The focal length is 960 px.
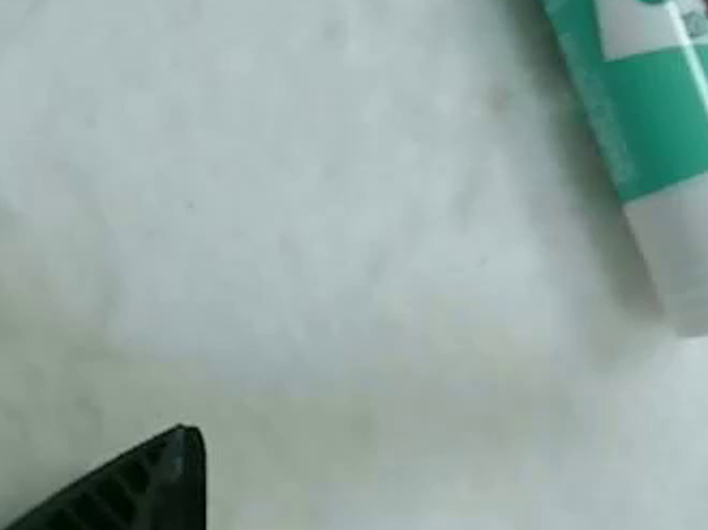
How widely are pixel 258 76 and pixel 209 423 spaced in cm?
5.5

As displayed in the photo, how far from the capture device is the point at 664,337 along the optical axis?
0.545 feet

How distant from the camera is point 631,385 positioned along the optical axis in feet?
0.52

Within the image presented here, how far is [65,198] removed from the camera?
143 mm

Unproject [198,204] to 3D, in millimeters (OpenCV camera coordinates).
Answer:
(-24, -9, 148)

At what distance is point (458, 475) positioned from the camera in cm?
15.3

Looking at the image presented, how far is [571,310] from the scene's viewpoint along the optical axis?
0.16 m

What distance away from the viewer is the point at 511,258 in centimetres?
16.0

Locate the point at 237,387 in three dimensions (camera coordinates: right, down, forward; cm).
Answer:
(-1.8, 1.9, 14.6)

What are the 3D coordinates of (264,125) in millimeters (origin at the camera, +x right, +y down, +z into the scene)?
(-14, -22, 153)

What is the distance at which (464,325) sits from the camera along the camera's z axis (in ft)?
0.51

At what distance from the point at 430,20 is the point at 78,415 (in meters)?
0.08

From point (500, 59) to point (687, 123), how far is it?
0.03 meters

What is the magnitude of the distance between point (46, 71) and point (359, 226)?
0.175ft

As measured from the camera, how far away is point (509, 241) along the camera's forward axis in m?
0.16

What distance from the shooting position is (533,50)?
16.7 centimetres

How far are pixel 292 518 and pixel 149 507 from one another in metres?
0.04

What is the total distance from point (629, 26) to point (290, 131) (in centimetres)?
5.4
